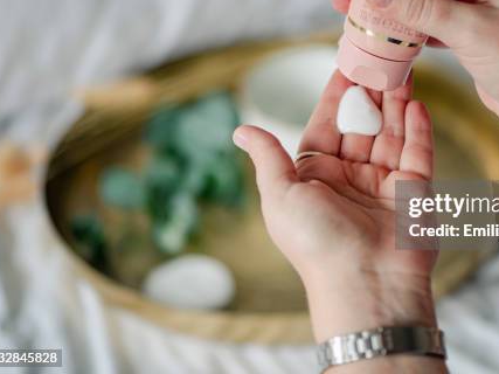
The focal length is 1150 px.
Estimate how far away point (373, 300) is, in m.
0.703
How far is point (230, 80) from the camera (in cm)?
100.8
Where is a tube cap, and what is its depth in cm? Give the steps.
Location: (371, 68)
Edges: (338, 55), (404, 81)
Size in pixels = sqrt((404 - 338)**2 + (81 - 55)**2) = 71 px
True size ~ 4.8 cm
Depth = focal length * true size / size in pixels = 1150 * 4.8 / 71 = 77.7 cm
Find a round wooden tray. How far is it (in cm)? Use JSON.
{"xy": [249, 241], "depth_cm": 88.6}
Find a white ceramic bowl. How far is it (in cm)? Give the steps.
Location: (286, 90)
Edges: (260, 126), (320, 44)
Size in pixels = sqrt((320 - 260)**2 + (126 - 44)**2) = 102 px
True size ~ 8.3 cm
Depth = focal length * true size / size in pixels = 1150 * 8.3 / 102 = 93.6 cm
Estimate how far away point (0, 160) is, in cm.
92.6
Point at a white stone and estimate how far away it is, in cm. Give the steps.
Location: (191, 283)
Edges: (144, 283), (234, 284)
Size in pixels = sqrt((234 - 144)**2 + (284 - 283)**2) = 90 px
True size ~ 6.7 cm
Depth = focal length * true size / size in pixels = 1150 * 6.7 / 90 = 85.6 cm
